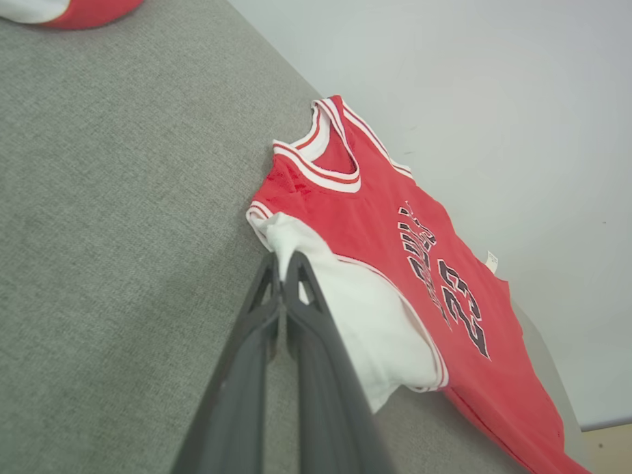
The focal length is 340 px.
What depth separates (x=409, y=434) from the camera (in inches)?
8.70

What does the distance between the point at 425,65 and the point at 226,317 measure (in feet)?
1.852

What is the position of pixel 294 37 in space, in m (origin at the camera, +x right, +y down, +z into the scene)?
(-0.036, -0.330, 0.552)

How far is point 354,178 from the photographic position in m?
0.314

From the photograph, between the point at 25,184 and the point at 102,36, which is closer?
the point at 25,184

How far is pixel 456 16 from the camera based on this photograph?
0.525m

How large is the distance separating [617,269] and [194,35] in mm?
970

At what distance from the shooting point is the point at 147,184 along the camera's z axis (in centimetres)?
16.5

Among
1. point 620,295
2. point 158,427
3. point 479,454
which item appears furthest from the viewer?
point 620,295

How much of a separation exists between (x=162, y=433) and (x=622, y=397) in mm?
1503

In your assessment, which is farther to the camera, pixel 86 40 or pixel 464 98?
pixel 464 98

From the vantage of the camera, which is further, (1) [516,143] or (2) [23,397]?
(1) [516,143]

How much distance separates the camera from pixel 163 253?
0.509 feet

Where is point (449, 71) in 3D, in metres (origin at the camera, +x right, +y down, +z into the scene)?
(0.219, -0.273, 0.572)

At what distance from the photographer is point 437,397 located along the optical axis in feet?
0.856

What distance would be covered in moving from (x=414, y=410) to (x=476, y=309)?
0.672 feet

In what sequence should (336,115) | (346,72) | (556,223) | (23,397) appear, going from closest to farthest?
1. (23,397)
2. (336,115)
3. (346,72)
4. (556,223)

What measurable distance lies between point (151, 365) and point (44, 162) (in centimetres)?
10.3

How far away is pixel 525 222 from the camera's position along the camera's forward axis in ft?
2.406

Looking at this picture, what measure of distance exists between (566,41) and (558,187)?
0.872ft

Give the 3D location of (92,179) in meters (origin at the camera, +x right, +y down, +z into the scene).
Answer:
(-0.106, -0.028, 0.146)

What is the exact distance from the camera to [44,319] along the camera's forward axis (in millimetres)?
112

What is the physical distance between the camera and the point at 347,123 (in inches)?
15.28
